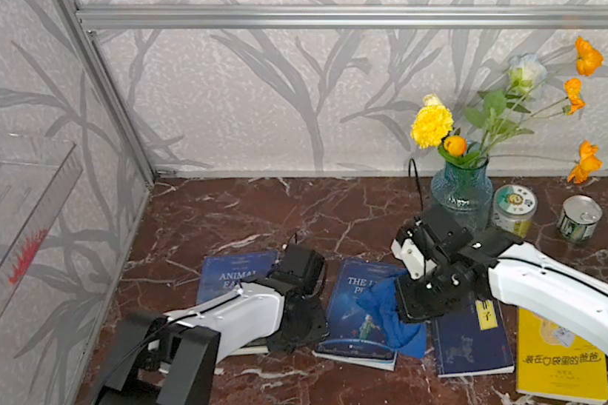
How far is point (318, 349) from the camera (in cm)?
95.2
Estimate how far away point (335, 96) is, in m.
1.12
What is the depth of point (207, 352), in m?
0.50
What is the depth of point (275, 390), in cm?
91.8
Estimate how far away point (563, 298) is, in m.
0.56
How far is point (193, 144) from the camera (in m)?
1.21
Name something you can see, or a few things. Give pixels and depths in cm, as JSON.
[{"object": "Animal Farm book", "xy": [218, 274], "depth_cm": 105.5}, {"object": "yellow orange flower bouquet", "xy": [590, 161], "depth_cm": 91.8}, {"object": "open silver tin can", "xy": [580, 217], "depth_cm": 108.8}]
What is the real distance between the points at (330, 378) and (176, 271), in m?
0.39
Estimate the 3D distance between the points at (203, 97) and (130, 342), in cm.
72.7
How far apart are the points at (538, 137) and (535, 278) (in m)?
0.68
